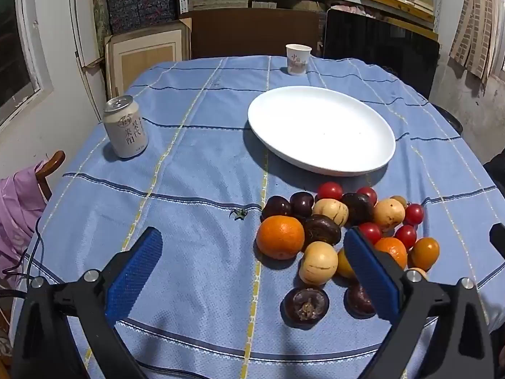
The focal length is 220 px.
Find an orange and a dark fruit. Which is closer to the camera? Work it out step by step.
Orange: pixel (280, 236), depth ≈ 19.1 cm
Dark fruit: pixel (358, 204), depth ≈ 22.5 cm
Depths: 19.1 < 22.5
Closer: orange
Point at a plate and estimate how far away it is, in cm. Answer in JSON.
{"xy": [322, 130], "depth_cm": 37.3}
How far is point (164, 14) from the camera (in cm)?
117.3
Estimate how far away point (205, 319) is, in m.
0.164
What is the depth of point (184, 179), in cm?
29.6
